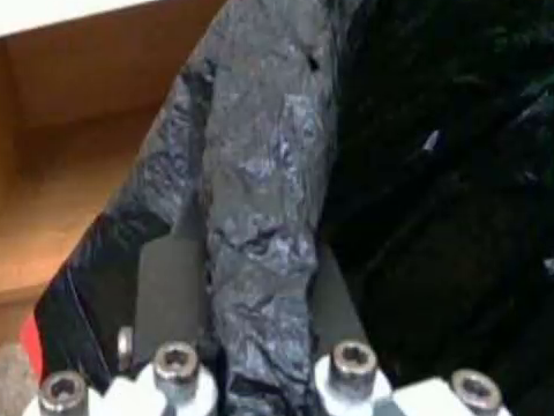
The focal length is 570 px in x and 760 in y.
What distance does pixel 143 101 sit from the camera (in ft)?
2.794

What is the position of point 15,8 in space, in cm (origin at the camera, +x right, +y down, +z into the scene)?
(-22.0, -12.7, 44.9)

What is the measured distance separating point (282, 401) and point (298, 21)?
6.9cm

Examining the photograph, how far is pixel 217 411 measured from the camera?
94 millimetres

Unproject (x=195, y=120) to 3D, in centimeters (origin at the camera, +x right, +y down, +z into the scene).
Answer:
(-2.2, -1.7, 14.8)

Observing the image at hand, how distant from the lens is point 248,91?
0.411 ft

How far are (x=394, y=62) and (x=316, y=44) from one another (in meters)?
0.056

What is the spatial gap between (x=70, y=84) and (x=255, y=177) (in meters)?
0.773

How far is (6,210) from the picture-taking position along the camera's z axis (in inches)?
26.17

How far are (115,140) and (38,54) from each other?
0.151m

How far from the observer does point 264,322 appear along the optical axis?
10.0cm

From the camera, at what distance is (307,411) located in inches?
3.74

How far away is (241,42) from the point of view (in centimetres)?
13.3

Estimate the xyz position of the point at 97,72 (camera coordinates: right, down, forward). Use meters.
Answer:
(-0.268, -0.153, 0.815)

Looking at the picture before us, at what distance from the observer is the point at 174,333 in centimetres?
10.1

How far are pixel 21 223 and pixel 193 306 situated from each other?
0.618 meters

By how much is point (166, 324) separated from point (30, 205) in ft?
2.120

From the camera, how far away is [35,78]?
792mm
